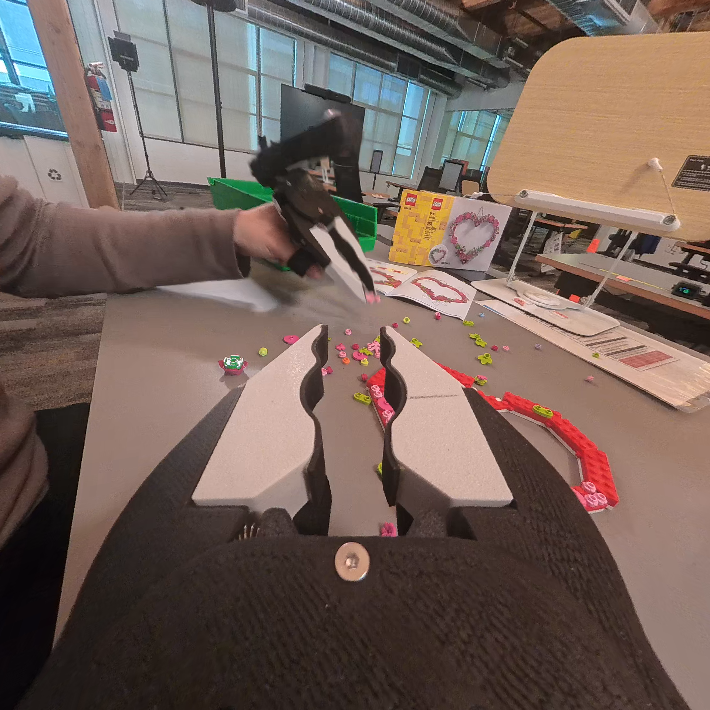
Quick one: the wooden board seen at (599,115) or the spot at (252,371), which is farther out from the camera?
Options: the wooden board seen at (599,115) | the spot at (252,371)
the wooden board seen at (599,115)
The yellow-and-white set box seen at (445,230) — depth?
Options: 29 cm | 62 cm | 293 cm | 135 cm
62 cm
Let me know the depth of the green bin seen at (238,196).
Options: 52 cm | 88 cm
52 cm
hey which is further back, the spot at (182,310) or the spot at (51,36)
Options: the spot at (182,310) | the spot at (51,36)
the spot at (51,36)
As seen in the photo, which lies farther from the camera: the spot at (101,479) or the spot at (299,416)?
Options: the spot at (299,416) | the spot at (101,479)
the spot at (101,479)
